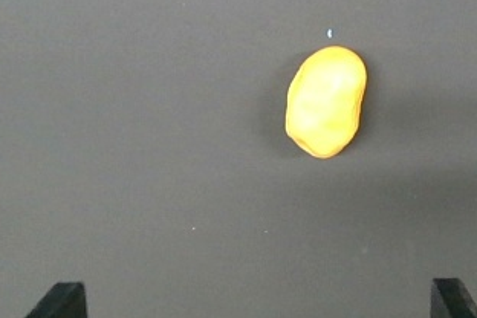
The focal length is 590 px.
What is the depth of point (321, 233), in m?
0.553
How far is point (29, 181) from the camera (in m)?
0.548
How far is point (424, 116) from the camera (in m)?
0.529
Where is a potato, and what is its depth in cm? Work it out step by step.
Location: (326, 103)
Endpoints: (316, 156), (334, 46)
Size in pixels = sqrt((334 - 316)^2 + (156 - 46)^2) = 111 px
Real size ≈ 9.3 cm
Depth = focal length * real size / size in pixels = 590 * 9.3 / 111 = 49.4 cm
